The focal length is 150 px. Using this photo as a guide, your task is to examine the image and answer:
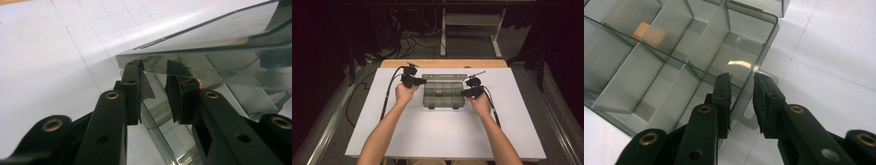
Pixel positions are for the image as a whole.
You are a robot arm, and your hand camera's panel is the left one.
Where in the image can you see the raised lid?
[220,41]

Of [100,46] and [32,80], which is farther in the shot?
[100,46]

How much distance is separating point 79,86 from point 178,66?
0.413 feet

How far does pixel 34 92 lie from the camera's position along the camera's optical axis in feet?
0.51

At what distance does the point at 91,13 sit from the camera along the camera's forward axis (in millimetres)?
208

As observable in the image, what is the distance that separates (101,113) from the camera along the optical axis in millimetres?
66

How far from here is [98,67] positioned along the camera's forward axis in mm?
184

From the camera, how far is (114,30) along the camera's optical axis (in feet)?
0.68

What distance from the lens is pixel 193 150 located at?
0.18m

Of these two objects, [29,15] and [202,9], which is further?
[202,9]

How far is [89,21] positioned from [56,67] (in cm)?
7.8

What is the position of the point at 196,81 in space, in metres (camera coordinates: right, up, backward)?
(0.029, 0.001, -0.088)

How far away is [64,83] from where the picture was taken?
0.549 feet

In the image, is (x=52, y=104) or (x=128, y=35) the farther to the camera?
(x=128, y=35)

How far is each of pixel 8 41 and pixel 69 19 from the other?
71 millimetres

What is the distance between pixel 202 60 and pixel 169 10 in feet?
0.69

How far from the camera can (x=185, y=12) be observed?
0.26 meters

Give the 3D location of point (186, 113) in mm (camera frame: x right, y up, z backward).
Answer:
(24, -18, -89)
